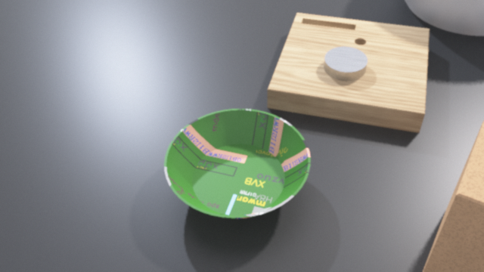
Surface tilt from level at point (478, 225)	90°
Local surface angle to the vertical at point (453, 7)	16°
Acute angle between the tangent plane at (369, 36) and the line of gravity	89°
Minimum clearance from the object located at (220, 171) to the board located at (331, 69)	3 cm
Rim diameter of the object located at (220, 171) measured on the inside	8 cm
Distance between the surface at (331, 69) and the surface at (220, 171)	10 cm
